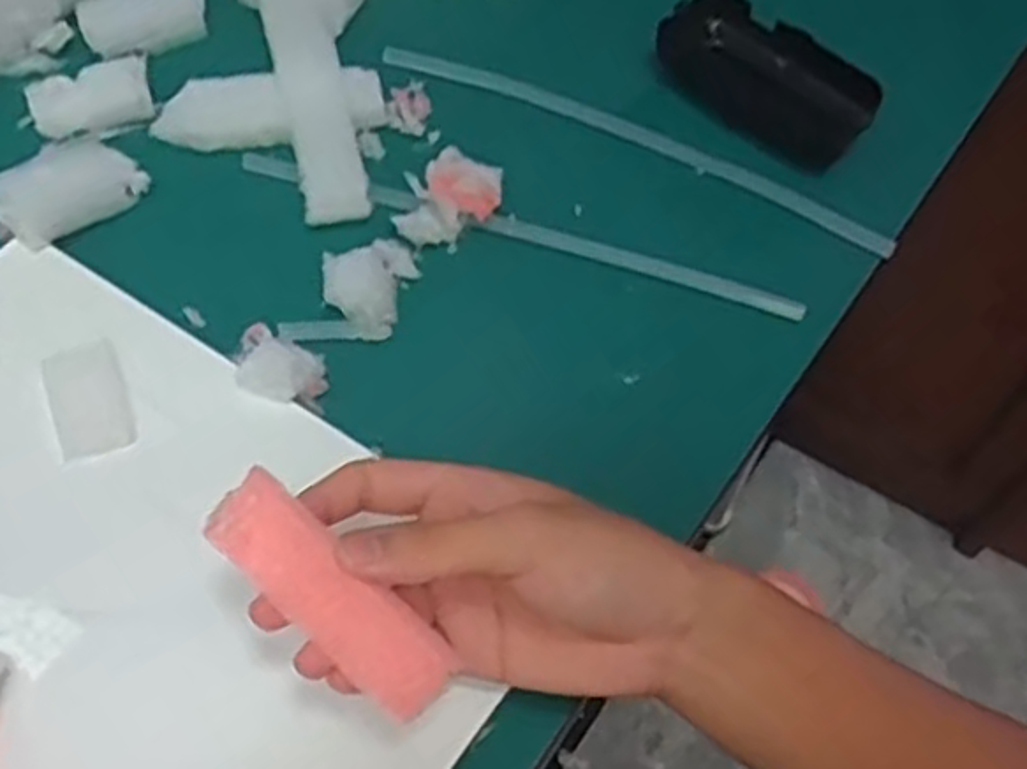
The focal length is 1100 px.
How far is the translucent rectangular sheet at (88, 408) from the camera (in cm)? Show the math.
Edges: (74, 347), (105, 454)
Real span ~ 4.6 cm
Span in pixels = sqrt((105 - 74)**2 + (454 - 347)**2) = 111 px
Distance from the camera = focal length * real span / span in pixels = 1100 * 4.6 / 111 = 45.6 cm
